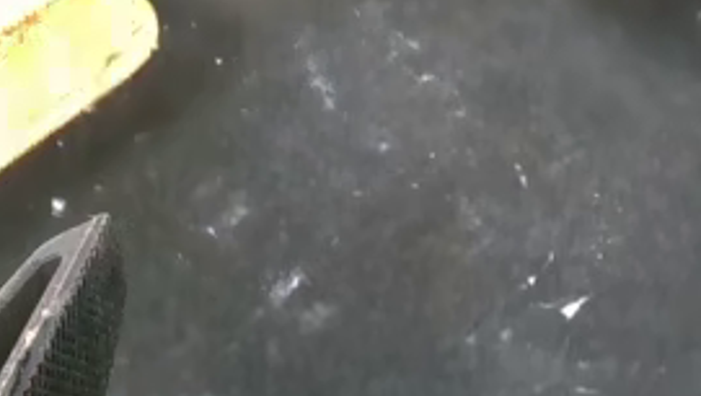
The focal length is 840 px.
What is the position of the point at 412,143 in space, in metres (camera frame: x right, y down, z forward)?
(0.025, -0.021, 0.340)

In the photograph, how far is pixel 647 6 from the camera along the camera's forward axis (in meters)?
0.391

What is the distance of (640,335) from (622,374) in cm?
1.8

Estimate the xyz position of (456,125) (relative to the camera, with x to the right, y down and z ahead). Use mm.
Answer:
(44, -29, 346)

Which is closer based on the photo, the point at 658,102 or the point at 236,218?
the point at 236,218

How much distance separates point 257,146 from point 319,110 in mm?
31

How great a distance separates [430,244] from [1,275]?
0.156 meters

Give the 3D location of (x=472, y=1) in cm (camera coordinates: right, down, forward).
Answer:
(5.5, -8.7, 38.0)

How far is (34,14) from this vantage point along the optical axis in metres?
0.278

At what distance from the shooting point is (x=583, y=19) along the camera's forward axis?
382 mm

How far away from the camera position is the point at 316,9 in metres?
0.369

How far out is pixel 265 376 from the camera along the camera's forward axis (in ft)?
0.940

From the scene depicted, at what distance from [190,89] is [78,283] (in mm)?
252

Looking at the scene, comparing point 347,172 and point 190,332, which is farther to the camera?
point 347,172

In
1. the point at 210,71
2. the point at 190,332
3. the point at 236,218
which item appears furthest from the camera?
the point at 210,71

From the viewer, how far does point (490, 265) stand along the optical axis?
0.316m

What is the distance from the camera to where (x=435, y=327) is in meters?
0.302

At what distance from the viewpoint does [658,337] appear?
30.8 cm

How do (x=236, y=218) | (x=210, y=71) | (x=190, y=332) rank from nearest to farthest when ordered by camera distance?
(x=190, y=332) → (x=236, y=218) → (x=210, y=71)

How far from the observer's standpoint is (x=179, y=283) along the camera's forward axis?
30.0 cm

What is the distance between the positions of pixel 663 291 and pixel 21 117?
249mm

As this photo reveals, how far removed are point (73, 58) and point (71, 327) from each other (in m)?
0.239
